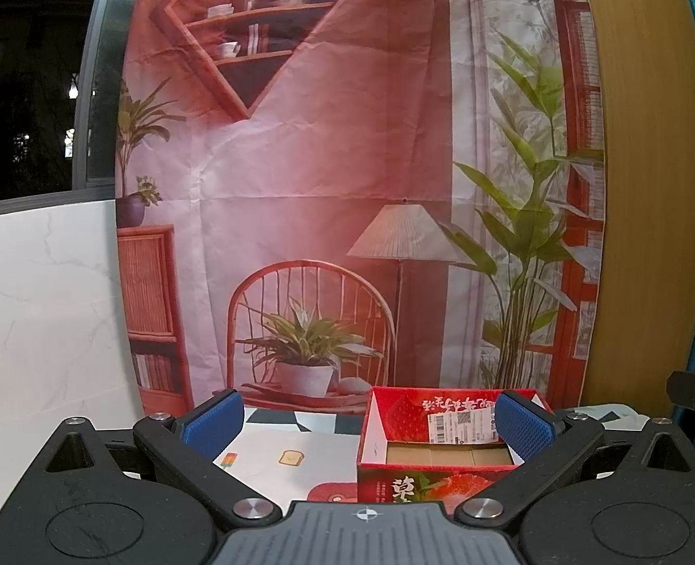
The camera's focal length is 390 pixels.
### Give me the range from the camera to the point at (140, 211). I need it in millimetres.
Somewhere near 973 millimetres.

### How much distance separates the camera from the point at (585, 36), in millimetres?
The depth is 702 millimetres.

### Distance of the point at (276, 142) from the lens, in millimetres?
Approximately 881 millimetres.

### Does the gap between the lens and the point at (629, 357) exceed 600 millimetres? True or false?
true

